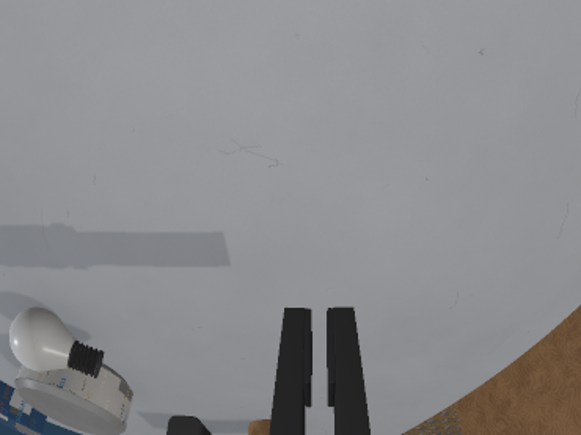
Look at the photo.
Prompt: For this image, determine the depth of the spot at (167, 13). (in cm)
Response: Close to 8.0 cm.

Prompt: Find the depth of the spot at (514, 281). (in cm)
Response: Around 14.5 cm.

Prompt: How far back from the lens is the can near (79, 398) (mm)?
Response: 167 mm, roughly.

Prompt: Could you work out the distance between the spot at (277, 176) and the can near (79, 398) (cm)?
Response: I'd say 18.0 cm.

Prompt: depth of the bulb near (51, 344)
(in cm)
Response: About 14.5 cm.

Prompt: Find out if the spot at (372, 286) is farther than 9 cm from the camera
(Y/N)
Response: Y.

